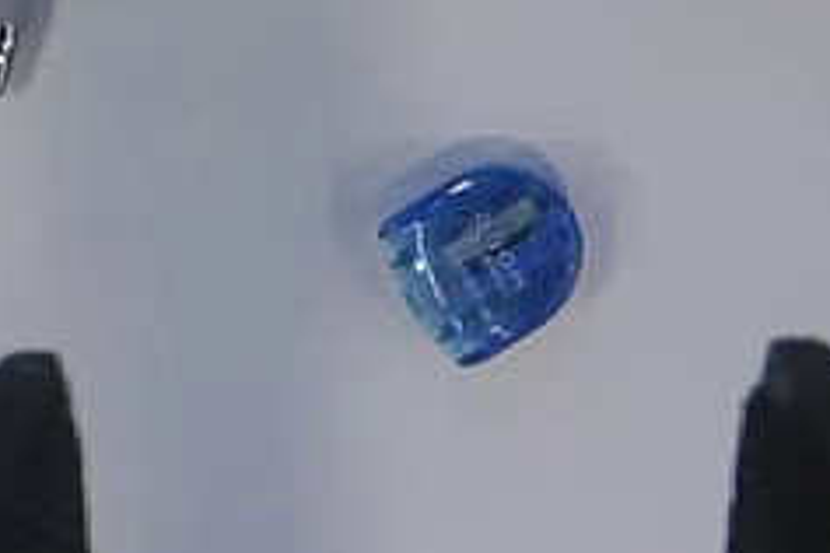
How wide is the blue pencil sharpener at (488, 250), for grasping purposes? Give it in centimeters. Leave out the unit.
4.0
